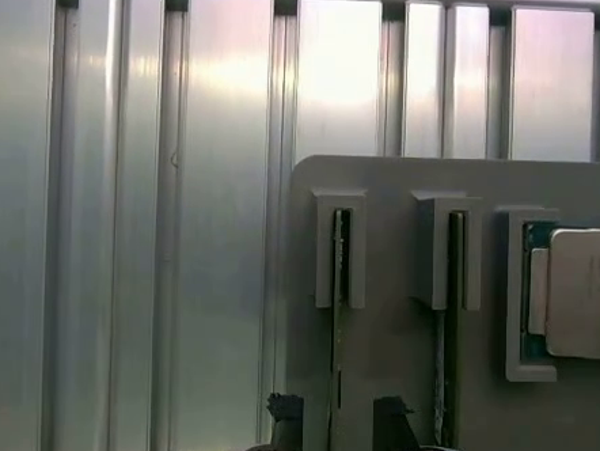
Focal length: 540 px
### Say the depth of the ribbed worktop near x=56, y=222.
0.196 m

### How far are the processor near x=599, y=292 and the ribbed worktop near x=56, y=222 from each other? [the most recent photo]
0.191 m

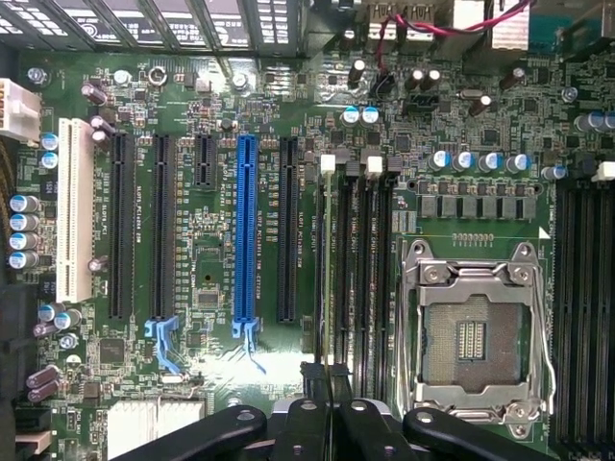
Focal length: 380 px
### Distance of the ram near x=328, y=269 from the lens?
0.191 m

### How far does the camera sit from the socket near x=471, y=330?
0.195 m

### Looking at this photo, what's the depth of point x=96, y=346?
0.191 m

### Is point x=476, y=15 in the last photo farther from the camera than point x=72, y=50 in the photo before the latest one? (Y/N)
N

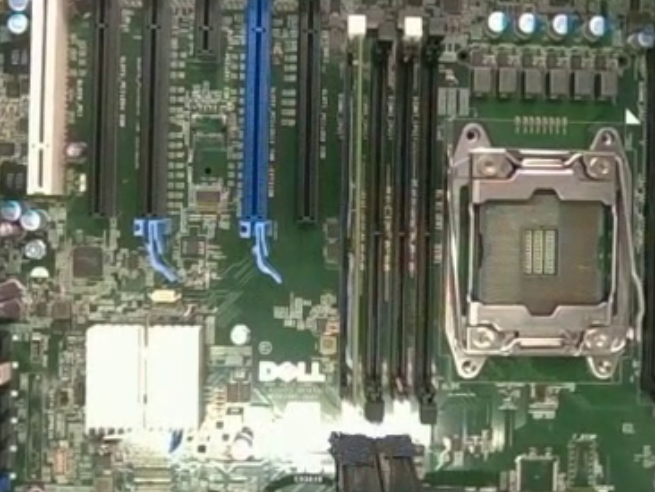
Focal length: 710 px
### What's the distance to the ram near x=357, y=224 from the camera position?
0.288 m

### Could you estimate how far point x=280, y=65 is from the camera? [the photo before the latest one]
0.194 m

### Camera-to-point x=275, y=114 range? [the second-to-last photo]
0.194 m

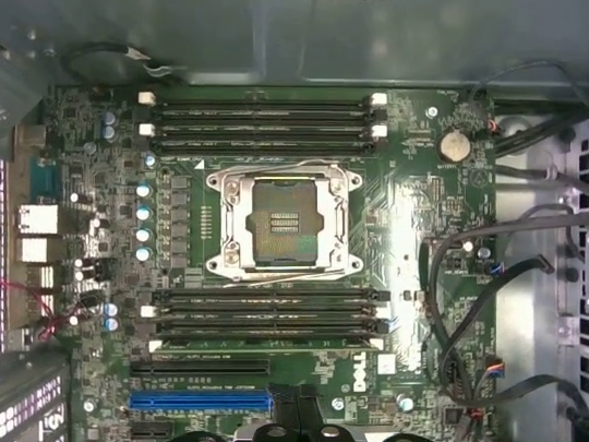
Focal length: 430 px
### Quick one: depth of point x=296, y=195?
0.289 m

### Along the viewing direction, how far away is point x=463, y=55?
0.258 m

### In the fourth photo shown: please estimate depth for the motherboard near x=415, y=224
0.297 m

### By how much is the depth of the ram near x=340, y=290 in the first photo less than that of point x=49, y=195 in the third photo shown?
0.116 m

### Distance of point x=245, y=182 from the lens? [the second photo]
0.188 m

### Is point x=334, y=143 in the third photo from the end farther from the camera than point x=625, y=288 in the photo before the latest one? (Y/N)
N

